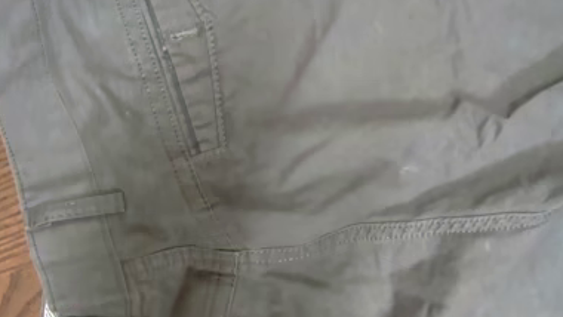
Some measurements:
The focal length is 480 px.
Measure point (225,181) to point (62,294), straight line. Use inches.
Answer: Approx. 4.5 in.
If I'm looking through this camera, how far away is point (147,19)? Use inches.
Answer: Approx. 11.0 in.
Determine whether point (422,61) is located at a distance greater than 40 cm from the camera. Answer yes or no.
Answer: No.
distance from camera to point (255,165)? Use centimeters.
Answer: Approx. 28.2 cm.
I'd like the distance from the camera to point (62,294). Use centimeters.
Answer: Approx. 28.0 cm.
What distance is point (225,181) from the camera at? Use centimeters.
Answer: Approx. 28.3 cm.
